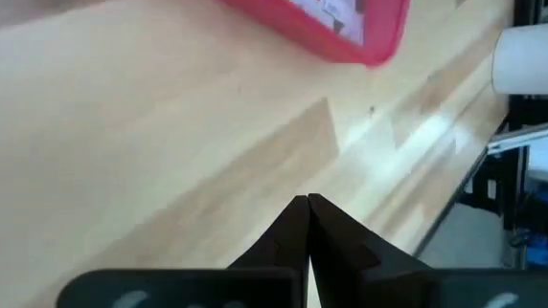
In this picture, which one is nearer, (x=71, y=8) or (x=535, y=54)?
(x=71, y=8)

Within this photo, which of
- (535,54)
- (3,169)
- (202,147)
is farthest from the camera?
(535,54)

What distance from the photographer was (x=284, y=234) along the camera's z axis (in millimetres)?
73

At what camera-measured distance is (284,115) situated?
0.623ft

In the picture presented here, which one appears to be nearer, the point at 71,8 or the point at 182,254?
the point at 71,8

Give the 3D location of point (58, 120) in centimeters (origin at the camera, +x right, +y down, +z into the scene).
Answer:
(-8.0, -1.3, 11.6)

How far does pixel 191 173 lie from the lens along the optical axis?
0.508 feet

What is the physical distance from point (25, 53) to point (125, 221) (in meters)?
0.075

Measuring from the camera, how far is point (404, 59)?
0.899ft

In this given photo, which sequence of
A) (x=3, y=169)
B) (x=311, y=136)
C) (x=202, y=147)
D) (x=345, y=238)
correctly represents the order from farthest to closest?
(x=311, y=136) > (x=202, y=147) > (x=3, y=169) > (x=345, y=238)

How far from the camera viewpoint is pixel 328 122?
218 mm

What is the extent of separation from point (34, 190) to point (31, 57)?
1.88 inches

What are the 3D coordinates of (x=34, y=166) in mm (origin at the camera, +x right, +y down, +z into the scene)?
(-87, 5, 113)

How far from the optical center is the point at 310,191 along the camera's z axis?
0.218 m

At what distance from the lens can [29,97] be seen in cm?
10.9

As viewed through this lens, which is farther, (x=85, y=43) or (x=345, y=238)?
(x=85, y=43)

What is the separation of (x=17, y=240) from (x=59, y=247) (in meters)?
0.014

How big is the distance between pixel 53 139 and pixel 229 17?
3.76 inches

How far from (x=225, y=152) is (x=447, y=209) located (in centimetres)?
36.8

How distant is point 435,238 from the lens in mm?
423

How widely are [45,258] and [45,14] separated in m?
0.090

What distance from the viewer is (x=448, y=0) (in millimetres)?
313

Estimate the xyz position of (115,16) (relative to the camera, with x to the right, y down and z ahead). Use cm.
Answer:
(-6.3, -5.4, 12.2)
